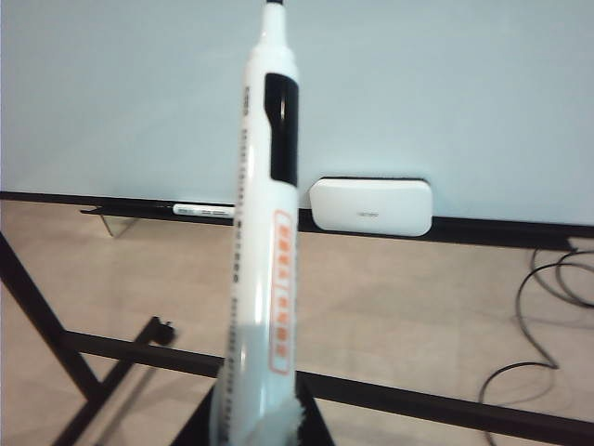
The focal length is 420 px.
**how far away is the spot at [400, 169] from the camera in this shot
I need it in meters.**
0.440 meters

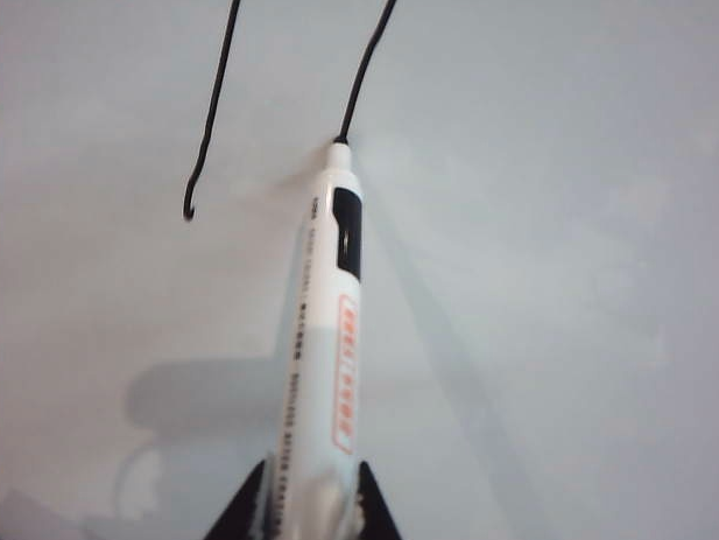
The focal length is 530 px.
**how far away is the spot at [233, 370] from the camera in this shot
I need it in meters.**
0.222 meters

